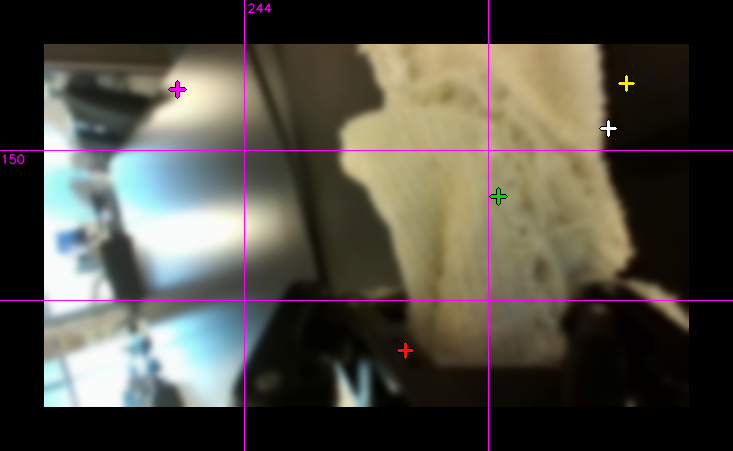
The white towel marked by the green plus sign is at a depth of thirteen centimetres.
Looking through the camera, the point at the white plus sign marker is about thirteen centimetres away.
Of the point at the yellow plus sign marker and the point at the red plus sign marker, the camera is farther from the point at the yellow plus sign marker.
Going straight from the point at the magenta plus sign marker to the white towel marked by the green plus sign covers sixty centimetres.
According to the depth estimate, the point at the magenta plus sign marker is fifty-seven centimetres from the camera.
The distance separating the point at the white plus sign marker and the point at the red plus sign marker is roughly eleven centimetres.
